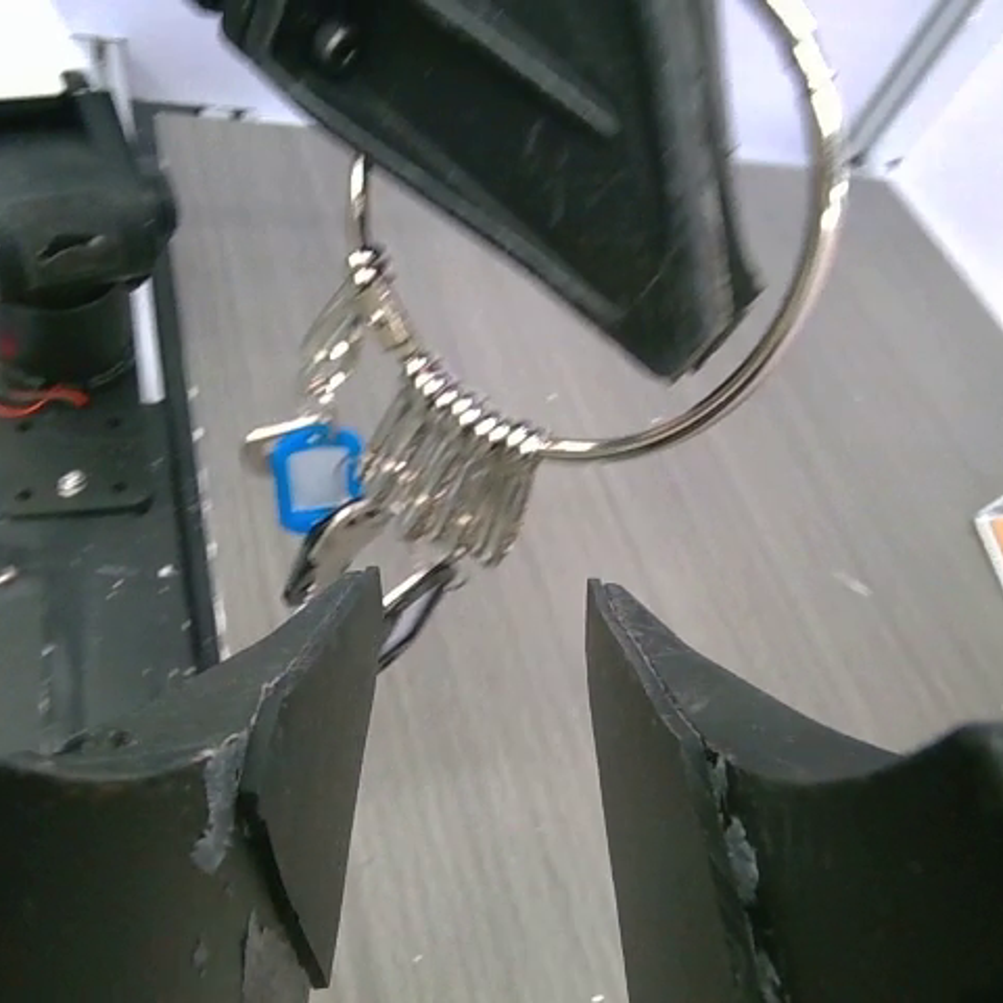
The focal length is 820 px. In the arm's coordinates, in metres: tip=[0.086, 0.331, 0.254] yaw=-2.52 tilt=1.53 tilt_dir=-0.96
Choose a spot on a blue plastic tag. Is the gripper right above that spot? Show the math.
Blue plastic tag: pixel (312, 460)
Where the gripper would land: (329, 887)
Offset right in the picture ≈ -0.033 m
Offset up in the picture ≈ 0.046 m
Picture right, in the arm's axes = (cos(yaw), sin(yaw)) = (cos(-2.52), sin(-2.52)) = (-0.813, -0.582)
Picture up, in the arm's axes = (-sin(yaw), cos(yaw)) = (0.582, -0.813)
Move = offset right × picture right + offset up × picture up = -0.033 × (-0.813, -0.582) + 0.046 × (0.582, -0.813) = (0.054, -0.018) m
Goal = tip + move = (0.086, 0.331) + (0.054, -0.018) = (0.140, 0.313) m
Distance to move = √(0.054² + (-0.018)²) = 0.057 m
Lined up (within 0.02 m)? 0.057 ≥ 0.02, so no
